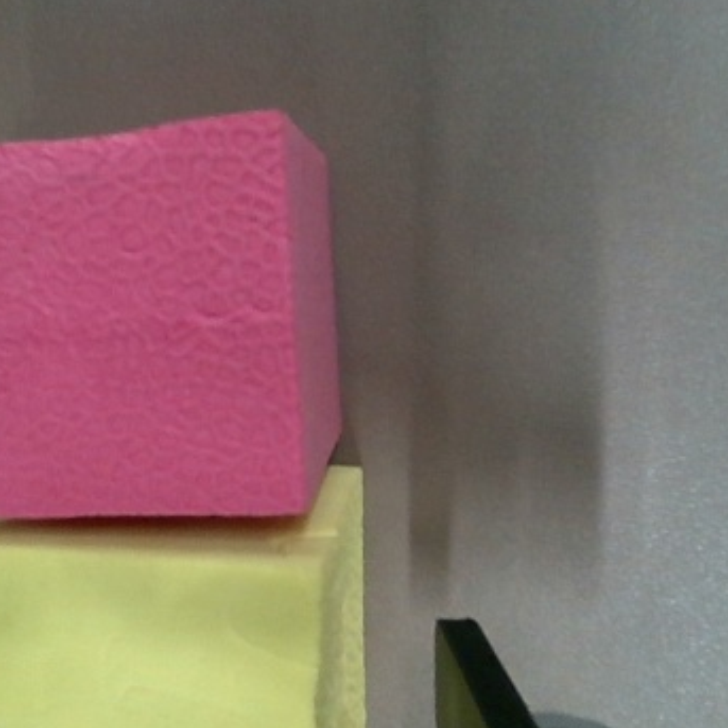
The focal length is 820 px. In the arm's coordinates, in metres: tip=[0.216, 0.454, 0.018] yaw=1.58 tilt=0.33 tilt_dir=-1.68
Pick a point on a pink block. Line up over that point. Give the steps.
Pink block: at (124, 317)
Where the gripper would land: (195, 631)
Offset right in the image ≈ 0.005 m, ignoring height (the point only appears left of the landing spot because of the viewpoint)
Offset up in the image ≈ 0.066 m
Image right, in the arm's axes = (cos(yaw), sin(yaw)) = (cos(1.58), sin(1.58)) = (-0.009, 1.000)
Image up, in the arm's axes = (-sin(yaw), cos(yaw)) = (-1.000, -0.009)
Move = offset right × image right + offset up × image up = 0.005 × (-0.009, 1.000) + 0.066 × (-1.000, -0.009) = (-0.066, 0.004) m
Goal = tip + move = (0.216, 0.454) + (-0.066, 0.004) = (0.150, 0.458) m
Length of the move = √((-0.066)² + 0.004²) = 0.066 m
Already lined up (within 0.02 m)? 0.066 ≥ 0.02, so no
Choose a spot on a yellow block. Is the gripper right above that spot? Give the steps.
Yellow block: at (149, 680)
Where the gripper would land: (195, 631)
Offset right in the image ≈ 0.008 m, ignoring height (the point only appears left of the landing spot because of the viewpoint)
Offset up in the image ≈ 0.011 m, ignoring height (the point only appears below the landing spot because of the viewpoint)
Image right, in the arm's axes = (cos(yaw), sin(yaw)) = (cos(1.58), sin(1.58)) = (-0.009, 1.000)
Image up, in the arm's axes = (-sin(yaw), cos(yaw)) = (-1.000, -0.009)
Move = offset right × image right + offset up × image up = 0.008 × (-0.009, 1.000) + 0.011 × (-1.000, -0.009) = (-0.011, 0.008) m
Goal = tip + move = (0.216, 0.454) + (-0.011, 0.008) = (0.205, 0.462) m
Length of the move = √((-0.011)² + 0.008²) = 0.014 m
Lined up (within 0.02 m)? 0.014 < 0.02, so yes
